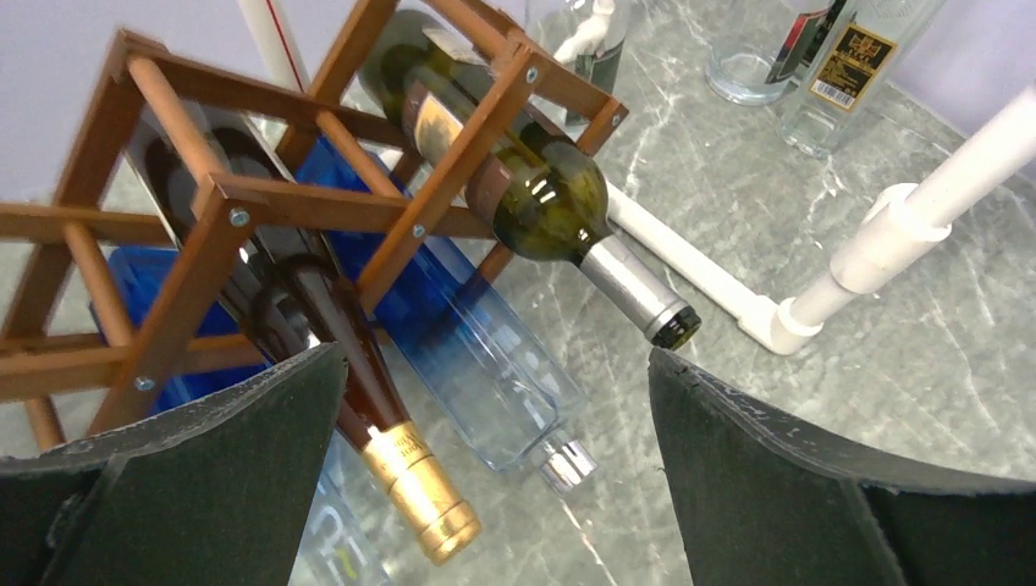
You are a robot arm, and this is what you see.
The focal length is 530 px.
<question>Which side edge of the image, right or left, would the wine bottle at column 292, row 305 reach if pushed sideways along the longest route out?</question>
<answer>right</answer>
<question>Would the wine bottle at column 292, row 305 appear on the right or left if this photo were shown unmirrored?</question>
<answer>left</answer>
